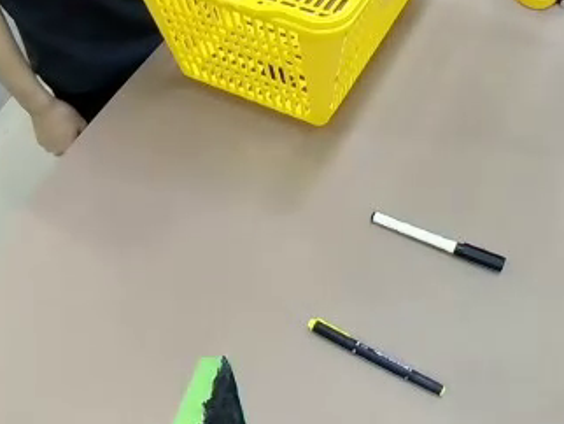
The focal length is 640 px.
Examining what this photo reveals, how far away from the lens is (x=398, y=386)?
53.2 cm

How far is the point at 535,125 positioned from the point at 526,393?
1.013 ft

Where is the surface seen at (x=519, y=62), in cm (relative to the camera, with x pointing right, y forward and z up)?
(28.7, 71.7, 18.1)

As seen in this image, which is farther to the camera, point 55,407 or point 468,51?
point 468,51

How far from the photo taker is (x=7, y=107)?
1.962 m

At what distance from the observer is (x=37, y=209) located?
2.148 ft

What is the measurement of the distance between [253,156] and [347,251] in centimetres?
14.9

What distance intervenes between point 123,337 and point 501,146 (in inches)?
17.16

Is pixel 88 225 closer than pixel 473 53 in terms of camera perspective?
Yes

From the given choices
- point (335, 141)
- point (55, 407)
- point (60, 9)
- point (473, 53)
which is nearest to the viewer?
point (55, 407)

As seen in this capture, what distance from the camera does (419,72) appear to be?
2.347 ft

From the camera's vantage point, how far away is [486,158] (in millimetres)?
648

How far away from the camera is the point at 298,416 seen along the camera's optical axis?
1.727ft

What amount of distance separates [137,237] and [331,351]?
224mm

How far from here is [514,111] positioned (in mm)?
678

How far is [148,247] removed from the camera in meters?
0.621

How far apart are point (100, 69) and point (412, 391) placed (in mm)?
619

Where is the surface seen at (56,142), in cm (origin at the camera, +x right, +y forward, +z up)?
(-33.7, 90.4, 9.8)

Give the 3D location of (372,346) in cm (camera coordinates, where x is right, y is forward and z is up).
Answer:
(7.8, 55.4, -12.0)

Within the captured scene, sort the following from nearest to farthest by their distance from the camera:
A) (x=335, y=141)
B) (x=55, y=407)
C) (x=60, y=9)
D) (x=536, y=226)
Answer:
1. (x=55, y=407)
2. (x=536, y=226)
3. (x=335, y=141)
4. (x=60, y=9)

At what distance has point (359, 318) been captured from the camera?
22.39 inches

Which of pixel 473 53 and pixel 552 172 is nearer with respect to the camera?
pixel 552 172

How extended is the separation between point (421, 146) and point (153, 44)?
44.4 cm
